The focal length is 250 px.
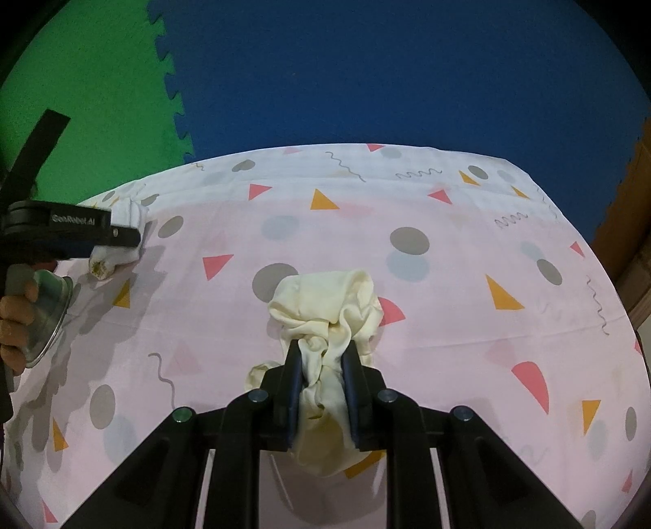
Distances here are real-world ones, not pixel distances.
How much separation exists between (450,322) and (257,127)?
0.34 metres

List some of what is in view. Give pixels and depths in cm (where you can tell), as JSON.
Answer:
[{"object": "bowl", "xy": [45, 309]}, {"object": "crumpled cream cloth", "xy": [326, 297], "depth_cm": 11.9}]

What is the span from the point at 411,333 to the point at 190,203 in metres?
0.25

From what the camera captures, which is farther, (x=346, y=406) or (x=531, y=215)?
(x=531, y=215)

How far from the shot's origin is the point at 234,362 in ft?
0.41

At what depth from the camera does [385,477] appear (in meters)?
0.08

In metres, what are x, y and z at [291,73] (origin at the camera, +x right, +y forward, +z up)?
(-0.039, 0.246, 0.276)

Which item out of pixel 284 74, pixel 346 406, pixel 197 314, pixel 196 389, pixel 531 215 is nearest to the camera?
pixel 346 406

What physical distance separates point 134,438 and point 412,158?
1.274ft

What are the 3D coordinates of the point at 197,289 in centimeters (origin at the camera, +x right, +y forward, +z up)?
(-8.7, 16.2, -0.6)

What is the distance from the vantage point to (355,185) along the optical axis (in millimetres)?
239

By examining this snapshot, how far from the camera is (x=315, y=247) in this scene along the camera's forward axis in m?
0.18

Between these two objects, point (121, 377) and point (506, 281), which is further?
point (506, 281)

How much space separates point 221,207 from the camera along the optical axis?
0.23 metres

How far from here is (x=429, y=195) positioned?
8.89 inches

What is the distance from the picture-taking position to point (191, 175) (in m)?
0.29

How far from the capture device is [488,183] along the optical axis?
0.25 meters

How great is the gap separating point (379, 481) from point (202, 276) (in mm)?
171
